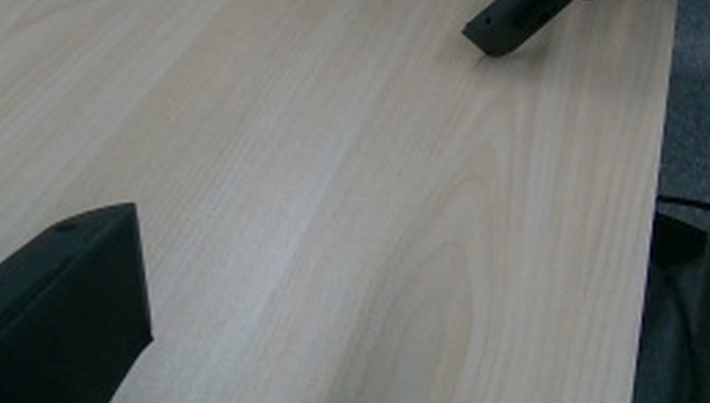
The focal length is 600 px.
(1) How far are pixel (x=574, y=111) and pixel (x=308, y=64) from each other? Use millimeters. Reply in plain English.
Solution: approx 109 millimeters
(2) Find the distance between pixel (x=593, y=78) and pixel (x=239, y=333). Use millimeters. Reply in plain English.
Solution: Straight line: 176 millimeters.
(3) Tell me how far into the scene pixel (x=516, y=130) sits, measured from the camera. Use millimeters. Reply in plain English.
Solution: Depth: 227 millimeters.
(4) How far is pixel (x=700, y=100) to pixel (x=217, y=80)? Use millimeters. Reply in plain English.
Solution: They're about 1260 millimeters apart.
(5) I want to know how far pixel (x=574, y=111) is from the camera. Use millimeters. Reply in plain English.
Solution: It's roughly 234 millimeters from the lens.
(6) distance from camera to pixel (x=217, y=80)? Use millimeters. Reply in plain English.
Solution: About 235 millimeters.
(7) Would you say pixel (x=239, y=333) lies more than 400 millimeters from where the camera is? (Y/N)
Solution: N
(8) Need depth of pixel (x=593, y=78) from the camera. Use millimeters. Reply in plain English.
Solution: It's roughly 246 millimeters from the lens.
